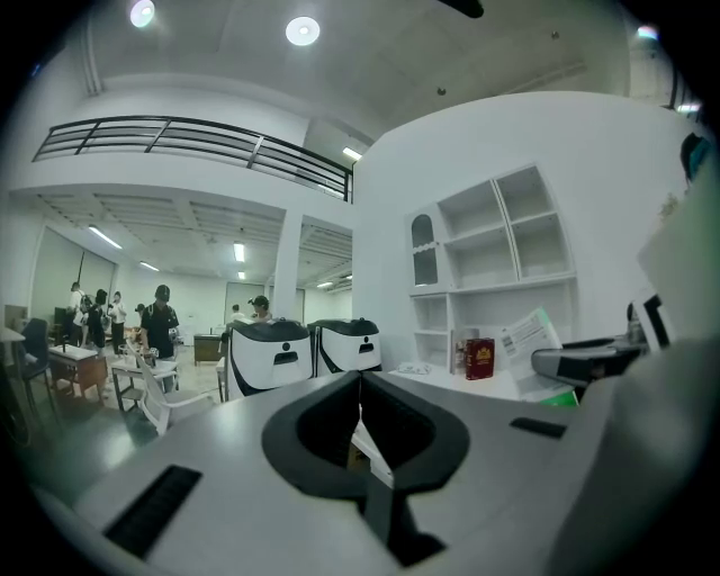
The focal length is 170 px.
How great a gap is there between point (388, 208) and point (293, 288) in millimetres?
1498

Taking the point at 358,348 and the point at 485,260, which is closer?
the point at 485,260

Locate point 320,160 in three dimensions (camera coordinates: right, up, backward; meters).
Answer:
(-0.693, 2.259, -2.554)

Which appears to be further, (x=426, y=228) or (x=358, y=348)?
(x=358, y=348)

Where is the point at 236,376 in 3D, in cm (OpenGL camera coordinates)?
(-77.7, -56.3, -87.0)

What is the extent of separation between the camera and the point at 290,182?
1.997 meters

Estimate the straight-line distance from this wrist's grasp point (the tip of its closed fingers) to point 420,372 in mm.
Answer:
1047

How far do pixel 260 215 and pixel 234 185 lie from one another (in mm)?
877

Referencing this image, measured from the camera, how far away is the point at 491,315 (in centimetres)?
96.8

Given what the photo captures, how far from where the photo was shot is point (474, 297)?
1.072 meters

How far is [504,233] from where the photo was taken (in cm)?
81.7

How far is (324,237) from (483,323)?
310.9cm

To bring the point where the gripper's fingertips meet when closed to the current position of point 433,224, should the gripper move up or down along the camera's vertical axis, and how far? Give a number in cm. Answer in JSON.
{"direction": "up", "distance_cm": 50.7}

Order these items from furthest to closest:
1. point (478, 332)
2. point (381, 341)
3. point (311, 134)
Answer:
point (311, 134)
point (381, 341)
point (478, 332)

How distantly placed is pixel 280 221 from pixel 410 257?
94.81 inches

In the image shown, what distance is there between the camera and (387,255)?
189.3cm

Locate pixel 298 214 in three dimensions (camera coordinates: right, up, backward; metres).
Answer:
(-0.790, 0.961, -2.047)

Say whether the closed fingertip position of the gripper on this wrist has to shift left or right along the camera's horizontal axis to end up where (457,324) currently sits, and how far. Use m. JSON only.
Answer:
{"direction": "right", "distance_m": 0.651}

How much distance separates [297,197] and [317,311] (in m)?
4.078

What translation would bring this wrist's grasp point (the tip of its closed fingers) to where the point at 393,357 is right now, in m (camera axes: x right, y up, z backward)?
(0.339, -0.659, -1.541)

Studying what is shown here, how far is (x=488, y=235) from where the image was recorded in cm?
87.6

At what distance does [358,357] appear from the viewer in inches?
53.57

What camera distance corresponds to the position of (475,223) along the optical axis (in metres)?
1.099

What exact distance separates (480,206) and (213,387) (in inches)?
174.34

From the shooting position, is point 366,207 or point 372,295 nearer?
point 372,295

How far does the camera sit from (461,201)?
1056 mm

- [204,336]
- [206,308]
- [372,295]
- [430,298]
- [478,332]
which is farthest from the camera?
[206,308]
